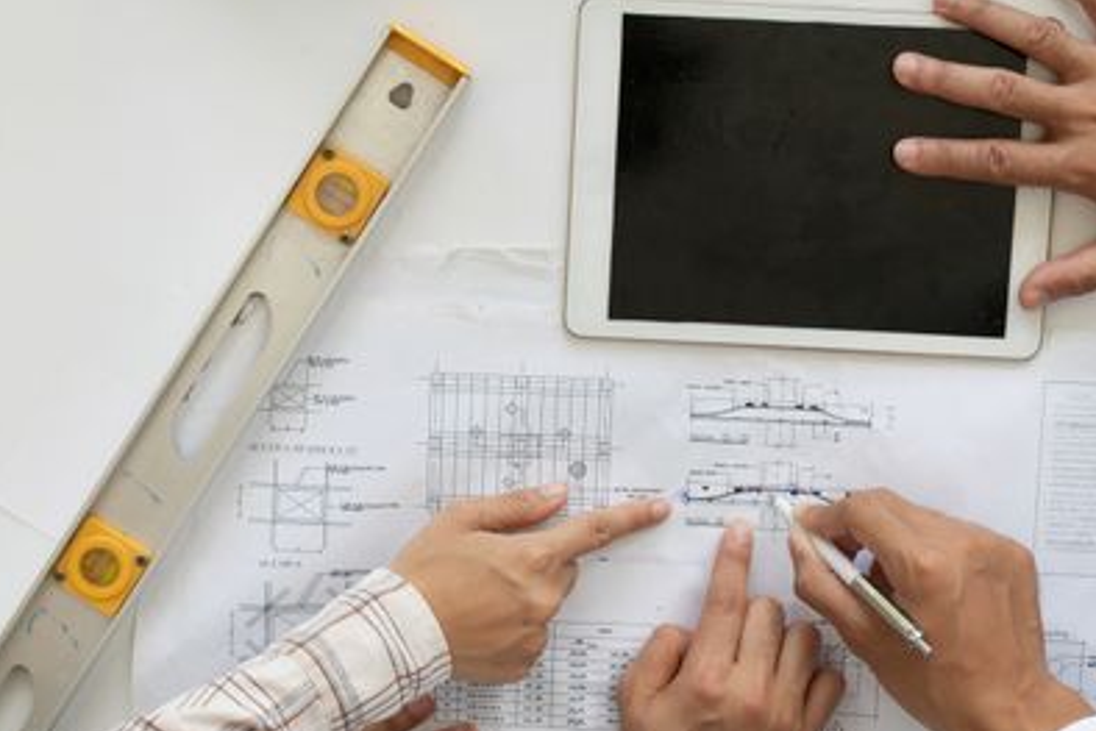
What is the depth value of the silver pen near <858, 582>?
95.2 cm.
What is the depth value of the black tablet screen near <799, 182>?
98.0 cm.
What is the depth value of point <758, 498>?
100.4 cm.
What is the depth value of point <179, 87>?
99.1 cm.
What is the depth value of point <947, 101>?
97.6 cm.
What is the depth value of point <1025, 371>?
99.4 cm.
